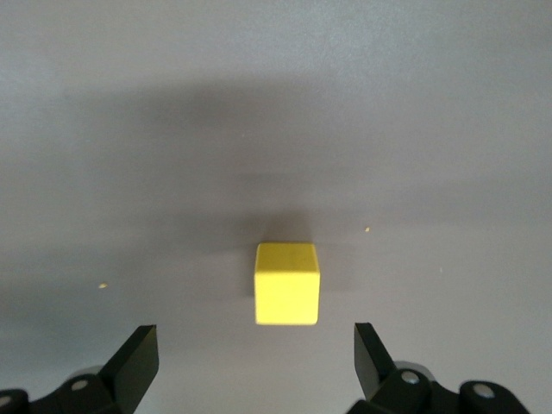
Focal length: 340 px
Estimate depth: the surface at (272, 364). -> 13.6 inches.
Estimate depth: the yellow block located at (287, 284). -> 10.1 inches.
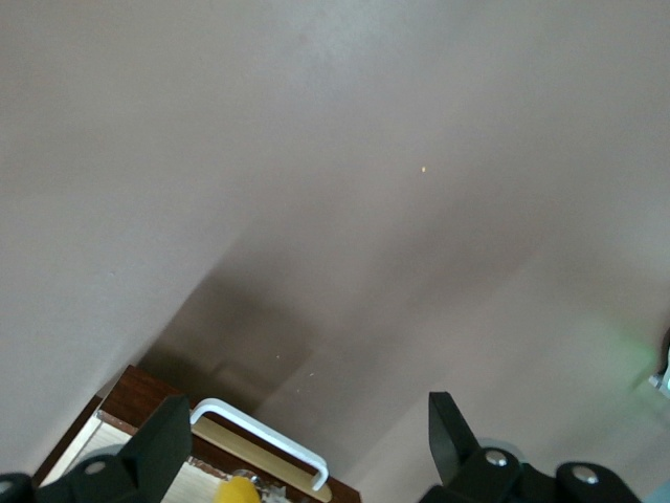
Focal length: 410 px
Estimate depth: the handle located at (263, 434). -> 16.6 inches.
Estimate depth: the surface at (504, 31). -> 17.9 inches.
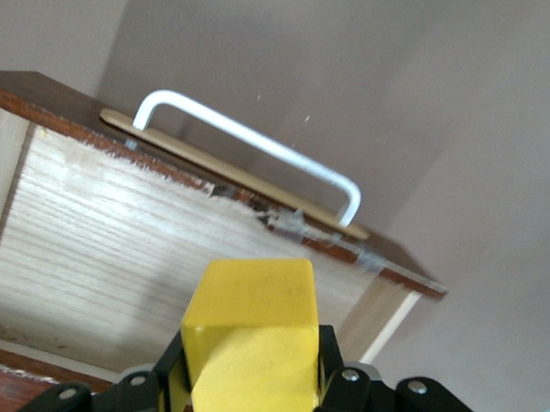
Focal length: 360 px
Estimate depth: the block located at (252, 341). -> 5.1 inches.
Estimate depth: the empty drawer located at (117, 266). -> 11.8 inches.
